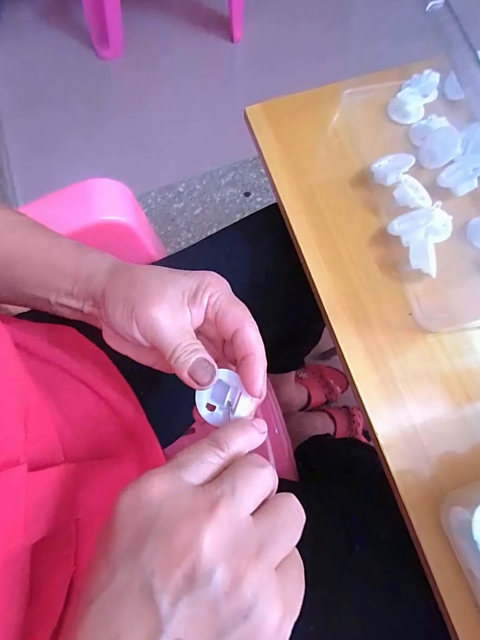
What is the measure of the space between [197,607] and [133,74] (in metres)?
1.33

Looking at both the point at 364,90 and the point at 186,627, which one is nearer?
the point at 186,627

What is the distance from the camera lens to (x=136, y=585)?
116 millimetres

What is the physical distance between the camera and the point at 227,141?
4.509ft

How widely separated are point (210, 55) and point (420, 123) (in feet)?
3.58

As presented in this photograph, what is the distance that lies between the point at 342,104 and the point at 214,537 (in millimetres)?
369

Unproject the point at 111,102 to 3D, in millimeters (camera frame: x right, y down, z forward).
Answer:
(-432, -735, 1139)

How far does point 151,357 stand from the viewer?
0.737ft

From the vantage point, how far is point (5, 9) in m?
1.01

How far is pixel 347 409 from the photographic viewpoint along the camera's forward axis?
67.0cm

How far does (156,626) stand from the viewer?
0.11 metres

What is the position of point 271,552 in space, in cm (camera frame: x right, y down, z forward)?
(1.2, 8.8, 12.7)

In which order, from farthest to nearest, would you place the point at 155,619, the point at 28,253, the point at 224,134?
the point at 224,134 > the point at 28,253 > the point at 155,619

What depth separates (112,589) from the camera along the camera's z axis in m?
0.12

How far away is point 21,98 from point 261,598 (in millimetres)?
1594

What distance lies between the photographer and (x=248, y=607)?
0.11 m

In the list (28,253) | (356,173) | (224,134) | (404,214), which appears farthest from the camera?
(224,134)

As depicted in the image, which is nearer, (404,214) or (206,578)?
(206,578)

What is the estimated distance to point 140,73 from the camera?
3.501 ft

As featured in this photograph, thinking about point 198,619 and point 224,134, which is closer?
point 198,619

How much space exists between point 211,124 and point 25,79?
2.130 feet

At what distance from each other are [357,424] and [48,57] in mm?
1382

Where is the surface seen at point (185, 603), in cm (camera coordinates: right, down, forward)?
(-1.8, 9.4, 11.2)
